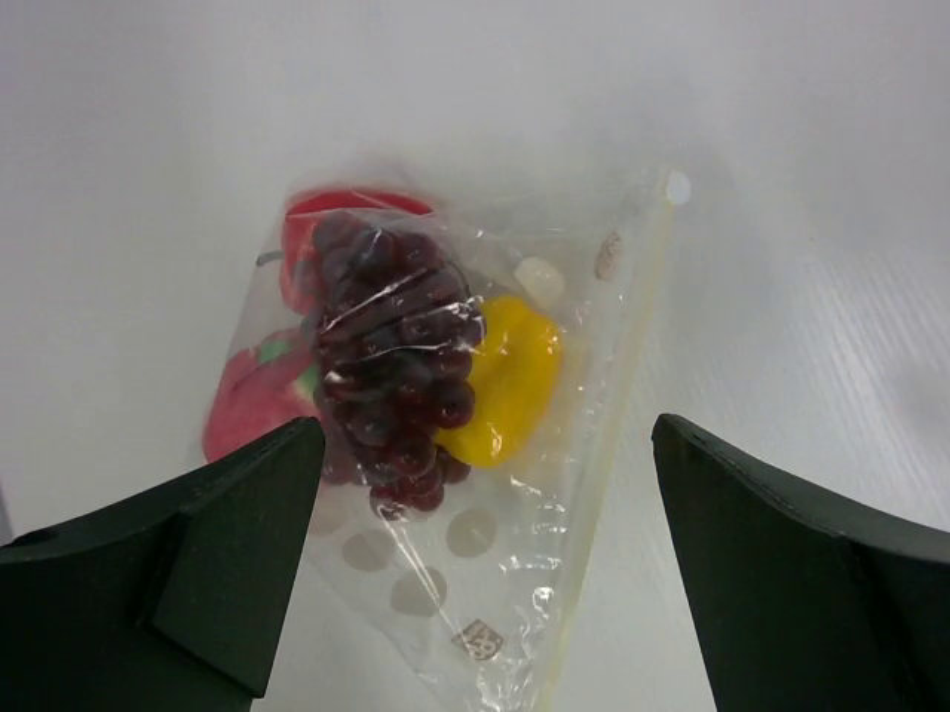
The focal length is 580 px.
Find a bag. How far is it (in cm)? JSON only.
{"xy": [456, 337], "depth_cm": 26.2}
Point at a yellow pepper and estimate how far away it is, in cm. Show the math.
Location: (515, 364)
Opposite edges: (476, 466), (532, 310)
Apparent size = sqrt((532 - 476)^2 + (466 - 310)^2) = 166 px
Real size ≈ 8.4 cm
Distance from the camera = focal length * real size / apparent size = 580 * 8.4 / 166 = 29.3 cm
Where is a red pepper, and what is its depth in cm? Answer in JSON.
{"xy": [299, 288], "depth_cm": 28.2}
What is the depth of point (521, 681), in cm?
34.8
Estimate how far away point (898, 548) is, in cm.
7.3
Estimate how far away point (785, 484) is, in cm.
9.9
